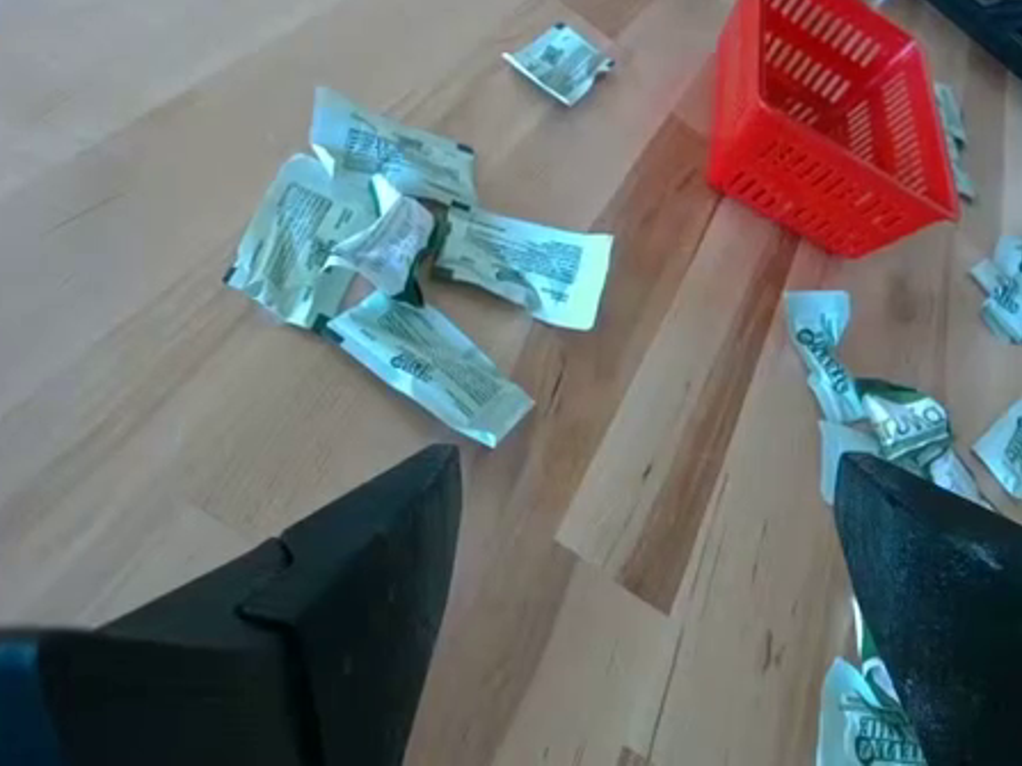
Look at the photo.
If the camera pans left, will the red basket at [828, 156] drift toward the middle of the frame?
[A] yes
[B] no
B

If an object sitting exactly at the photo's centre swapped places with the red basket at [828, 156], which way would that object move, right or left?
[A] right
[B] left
A

